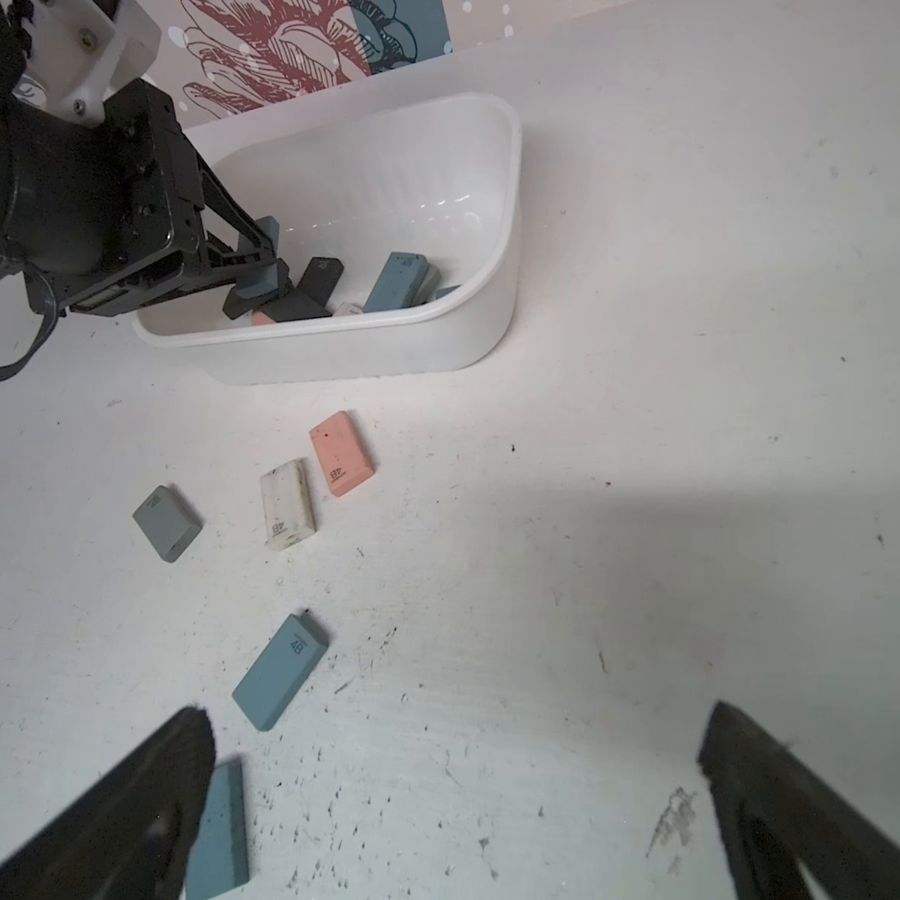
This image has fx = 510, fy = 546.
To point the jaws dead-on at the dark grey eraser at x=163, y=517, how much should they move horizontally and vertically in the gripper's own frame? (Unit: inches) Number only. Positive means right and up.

[-7.1, -3.4]

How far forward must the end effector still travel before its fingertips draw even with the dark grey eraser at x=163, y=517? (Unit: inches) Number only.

7.7

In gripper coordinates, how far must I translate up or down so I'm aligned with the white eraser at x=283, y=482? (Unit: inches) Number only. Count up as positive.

-2.4

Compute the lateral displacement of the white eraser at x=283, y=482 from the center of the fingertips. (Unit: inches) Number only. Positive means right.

-4.0

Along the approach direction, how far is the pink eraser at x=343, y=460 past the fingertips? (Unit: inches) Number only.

7.5

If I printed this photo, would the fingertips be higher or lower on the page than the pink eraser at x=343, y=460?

lower

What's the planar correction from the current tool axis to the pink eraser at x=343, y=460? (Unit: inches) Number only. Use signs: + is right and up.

[-2.6, -1.9]

